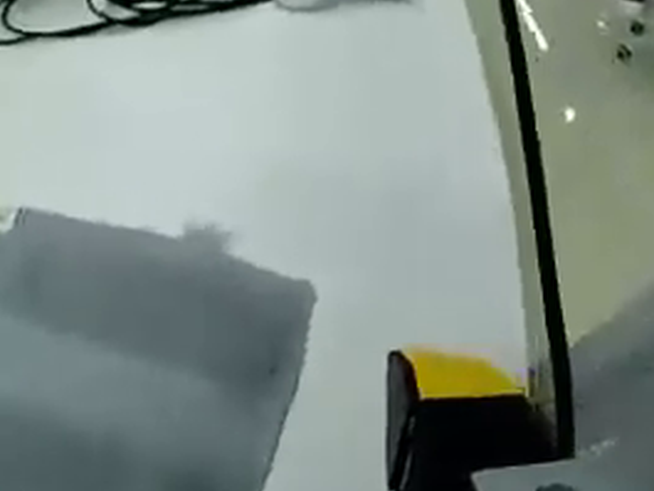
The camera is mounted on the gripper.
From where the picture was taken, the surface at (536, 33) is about 79.1 inches away.
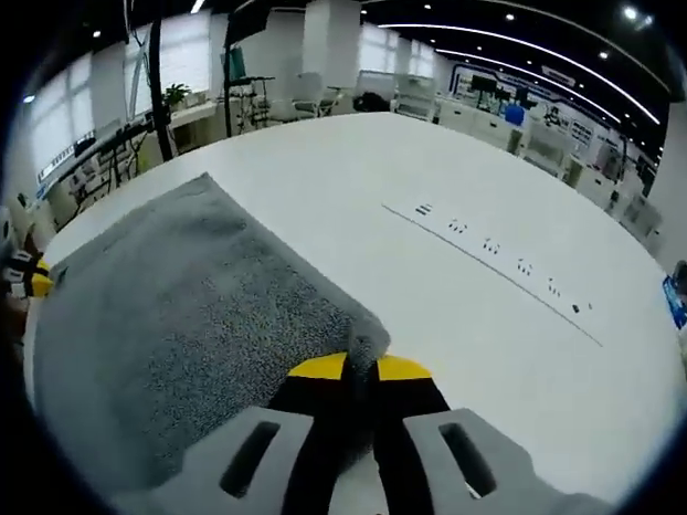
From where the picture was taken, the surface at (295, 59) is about 127.6 inches away.
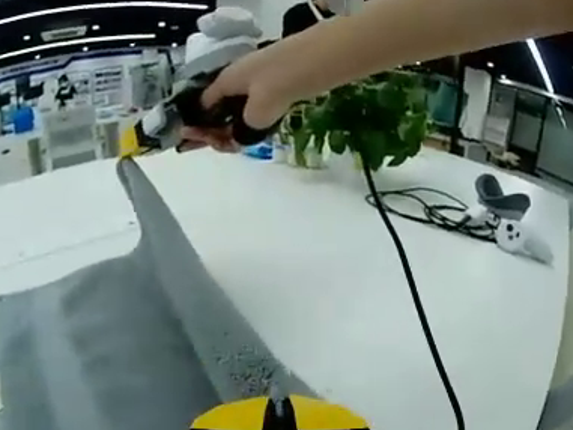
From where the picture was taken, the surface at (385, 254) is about 18.0 inches away.
